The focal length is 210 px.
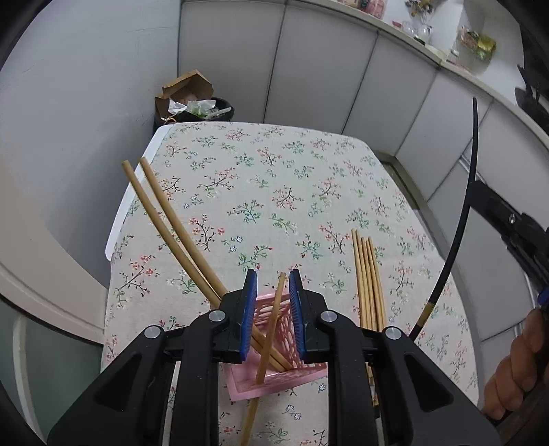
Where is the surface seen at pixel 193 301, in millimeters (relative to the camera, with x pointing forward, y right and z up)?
(233, -98, -93)

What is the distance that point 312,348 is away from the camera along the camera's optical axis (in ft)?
0.21

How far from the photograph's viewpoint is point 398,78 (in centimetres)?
69.9

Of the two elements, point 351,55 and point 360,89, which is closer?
point 351,55

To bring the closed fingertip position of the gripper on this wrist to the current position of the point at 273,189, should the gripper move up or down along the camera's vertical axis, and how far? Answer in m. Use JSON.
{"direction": "up", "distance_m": 0.097}

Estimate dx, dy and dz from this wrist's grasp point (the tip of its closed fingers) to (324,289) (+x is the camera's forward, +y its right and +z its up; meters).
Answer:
(0.146, 0.069, -0.053)

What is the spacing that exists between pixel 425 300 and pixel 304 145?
419mm

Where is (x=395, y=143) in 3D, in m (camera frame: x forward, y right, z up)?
(1.023, 0.698, 0.469)

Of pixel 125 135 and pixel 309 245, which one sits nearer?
pixel 309 245

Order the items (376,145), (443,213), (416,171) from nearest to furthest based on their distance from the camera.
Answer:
(443,213) < (416,171) < (376,145)

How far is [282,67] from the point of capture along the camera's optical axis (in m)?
0.69

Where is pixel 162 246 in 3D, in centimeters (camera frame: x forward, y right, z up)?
(26.3, -15.6, -3.0)

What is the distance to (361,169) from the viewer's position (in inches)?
18.44

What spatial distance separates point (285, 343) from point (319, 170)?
341 millimetres

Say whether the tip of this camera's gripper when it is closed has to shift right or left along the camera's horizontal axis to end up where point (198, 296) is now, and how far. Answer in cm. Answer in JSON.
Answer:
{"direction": "left", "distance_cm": 9.3}

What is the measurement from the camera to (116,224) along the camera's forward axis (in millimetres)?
273

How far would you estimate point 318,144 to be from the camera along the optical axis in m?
0.49

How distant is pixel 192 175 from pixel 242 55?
645 millimetres

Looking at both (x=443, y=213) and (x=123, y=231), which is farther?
(x=443, y=213)

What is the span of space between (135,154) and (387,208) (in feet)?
2.18

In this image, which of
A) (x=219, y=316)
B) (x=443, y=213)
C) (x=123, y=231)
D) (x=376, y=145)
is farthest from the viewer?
(x=376, y=145)

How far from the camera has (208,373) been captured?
0.161ft

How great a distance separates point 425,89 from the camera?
2.342 ft

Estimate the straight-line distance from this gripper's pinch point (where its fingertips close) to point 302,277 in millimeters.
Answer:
160

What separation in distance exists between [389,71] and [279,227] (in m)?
0.95

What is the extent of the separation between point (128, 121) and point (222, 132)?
0.27 m

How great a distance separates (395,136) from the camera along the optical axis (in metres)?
0.98
